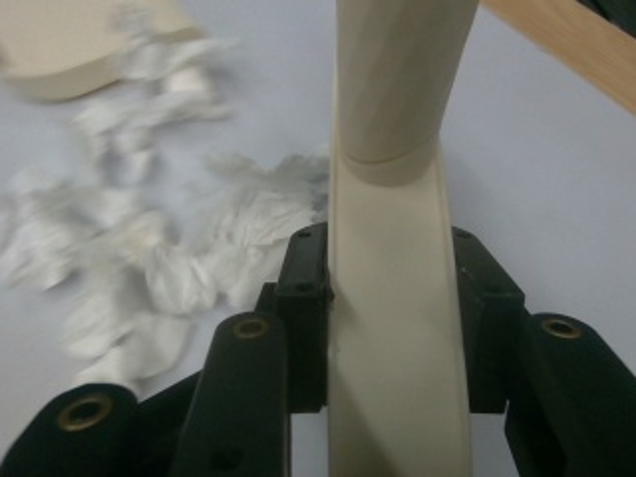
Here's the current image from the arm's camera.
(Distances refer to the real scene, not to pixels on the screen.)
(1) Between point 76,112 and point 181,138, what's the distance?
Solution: approx 5 centimetres
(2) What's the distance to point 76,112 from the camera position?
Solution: Somewhere near 22 centimetres.
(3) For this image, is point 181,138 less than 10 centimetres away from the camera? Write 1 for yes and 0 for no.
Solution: 0
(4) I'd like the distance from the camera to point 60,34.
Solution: About 24 centimetres.
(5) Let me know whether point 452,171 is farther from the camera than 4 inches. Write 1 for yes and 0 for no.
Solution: 1
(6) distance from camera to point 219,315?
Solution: It's about 17 centimetres away.
